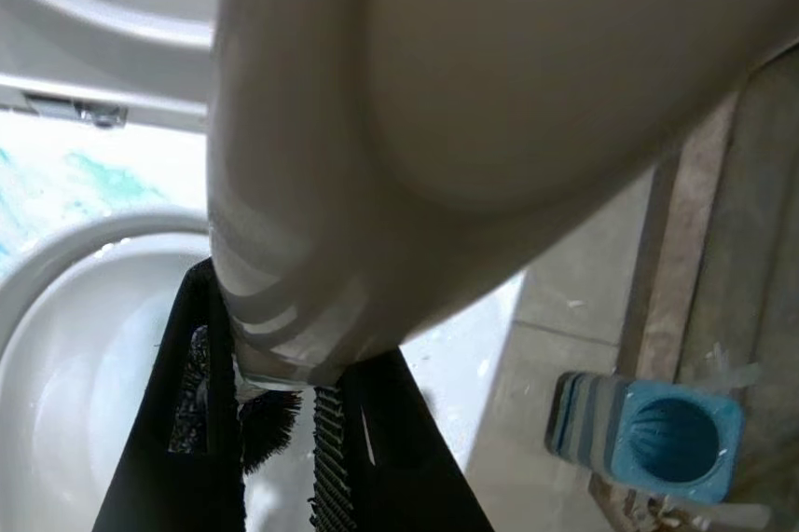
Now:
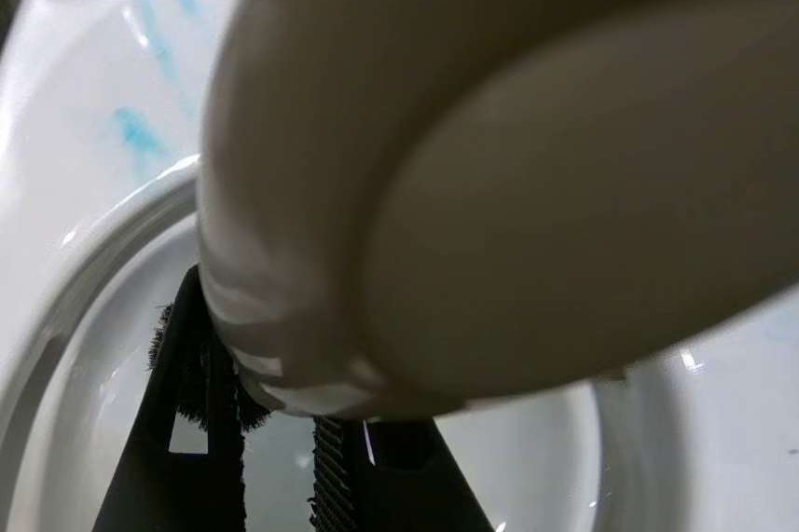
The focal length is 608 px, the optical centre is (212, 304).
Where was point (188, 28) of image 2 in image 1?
[7, 172]
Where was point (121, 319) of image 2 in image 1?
[32, 356]
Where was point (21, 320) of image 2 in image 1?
out of view
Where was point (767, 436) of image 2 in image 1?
[403, 350]
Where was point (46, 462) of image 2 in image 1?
out of view
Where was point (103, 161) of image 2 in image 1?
out of view
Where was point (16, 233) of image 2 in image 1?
out of view
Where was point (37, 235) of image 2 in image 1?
out of view
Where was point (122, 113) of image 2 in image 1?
out of view
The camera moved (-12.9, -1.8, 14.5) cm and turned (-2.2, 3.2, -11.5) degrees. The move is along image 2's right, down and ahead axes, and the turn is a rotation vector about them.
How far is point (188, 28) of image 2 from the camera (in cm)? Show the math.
In image 1: (7, 172)
Lens distortion: small
Corrected for the turn = (7, 172) rotated by (2.2, -3.2, 11.5) degrees = (0, 102)
Parallax in x = 0 - 188 = -188 px
Pixels from centre = 0 - 212 = -212 px
Depth = (focal length * move right - pixels from centre * move ahead) / parallax = (608 * (-12.9) - (-212) * 14.5) / (-188) = (-7843.2 - (-3074)) / (-188) = -4769.2 / (-188) = 25.4 cm
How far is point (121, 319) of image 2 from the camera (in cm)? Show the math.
In image 1: (32, 356)
Lens distortion: small
Corrected for the turn = (32, 356) rotated by (2.2, -3.2, 11.5) degrees = (-10, 292)
Parallax in x = -10 - 121 = -131 px
Pixels from centre = -10 - 212 = -222 px
Depth = (focal length * move right - pixels from centre * move ahead) / parallax = (608 * (-12.9) - (-222) * 14.5) / (-131) = (-7843.2 - (-3219)) / (-131) = -4624.2 / (-131) = 35.3 cm
